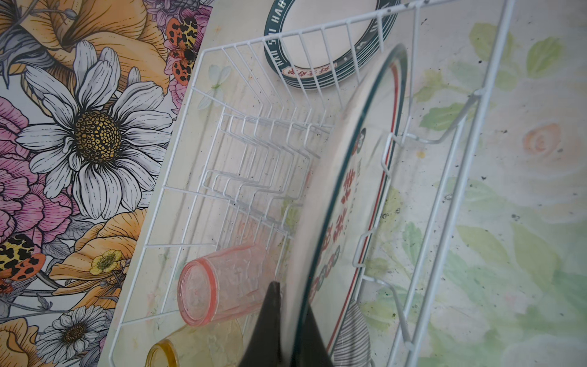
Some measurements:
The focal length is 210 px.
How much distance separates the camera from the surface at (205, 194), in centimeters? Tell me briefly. The range from the camera to the surface at (205, 194) is 38.2 cm.
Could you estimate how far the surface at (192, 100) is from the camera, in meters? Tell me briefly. The distance between the lens and the surface at (192, 100) is 0.499 m.
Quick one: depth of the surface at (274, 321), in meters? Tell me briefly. Looking through the camera, the surface at (274, 321) is about 0.070 m away.
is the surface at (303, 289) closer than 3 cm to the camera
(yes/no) no
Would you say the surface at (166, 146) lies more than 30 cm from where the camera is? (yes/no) yes
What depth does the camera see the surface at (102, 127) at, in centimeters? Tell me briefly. Seen from the camera, the surface at (102, 127) lies at a depth of 43.5 cm.
